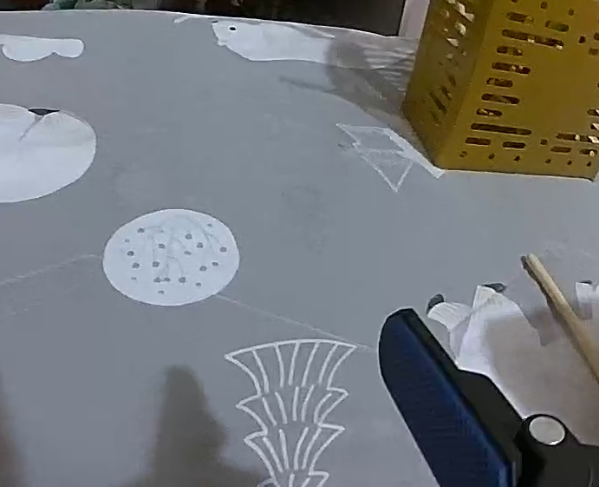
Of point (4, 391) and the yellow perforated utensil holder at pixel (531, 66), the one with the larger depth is the yellow perforated utensil holder at pixel (531, 66).
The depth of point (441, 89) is 32.6 cm.
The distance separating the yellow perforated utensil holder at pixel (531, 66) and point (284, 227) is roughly 18.1 cm.
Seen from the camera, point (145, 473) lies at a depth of 16.2 cm.
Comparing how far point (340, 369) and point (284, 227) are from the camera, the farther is point (284, 227).
